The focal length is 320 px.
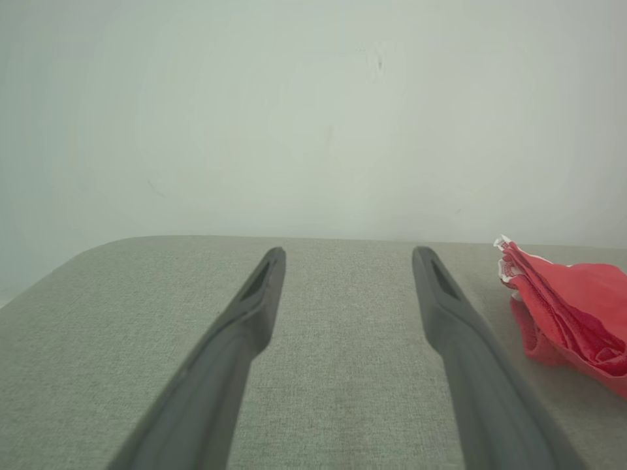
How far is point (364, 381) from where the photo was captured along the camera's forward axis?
230 millimetres

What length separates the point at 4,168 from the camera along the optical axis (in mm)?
621

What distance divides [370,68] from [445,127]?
16.6 centimetres

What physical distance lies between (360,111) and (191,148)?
0.306 metres

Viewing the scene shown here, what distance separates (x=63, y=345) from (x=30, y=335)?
45mm

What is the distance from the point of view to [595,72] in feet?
1.637

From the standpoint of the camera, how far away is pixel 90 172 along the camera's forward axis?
0.615 metres

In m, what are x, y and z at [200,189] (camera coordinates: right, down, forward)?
(-0.210, -0.084, 0.618)

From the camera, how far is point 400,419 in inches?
7.99

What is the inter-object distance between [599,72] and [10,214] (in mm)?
1132

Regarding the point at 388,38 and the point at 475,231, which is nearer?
the point at 388,38

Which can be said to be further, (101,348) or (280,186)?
(280,186)

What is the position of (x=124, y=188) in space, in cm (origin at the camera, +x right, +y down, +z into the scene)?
(-35.1, -8.5, 62.3)

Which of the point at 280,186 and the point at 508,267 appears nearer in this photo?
the point at 508,267

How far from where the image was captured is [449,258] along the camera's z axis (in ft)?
1.311

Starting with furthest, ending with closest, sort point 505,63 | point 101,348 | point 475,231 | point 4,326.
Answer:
point 475,231 → point 505,63 → point 4,326 → point 101,348

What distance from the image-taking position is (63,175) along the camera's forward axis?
0.620 m

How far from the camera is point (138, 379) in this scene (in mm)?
241

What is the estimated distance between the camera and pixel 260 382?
233 millimetres

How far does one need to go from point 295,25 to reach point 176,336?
1.598 ft

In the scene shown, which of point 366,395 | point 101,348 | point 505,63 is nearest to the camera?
point 366,395

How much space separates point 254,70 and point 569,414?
0.594 meters

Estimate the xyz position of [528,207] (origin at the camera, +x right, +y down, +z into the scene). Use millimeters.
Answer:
(434, -57, 596)
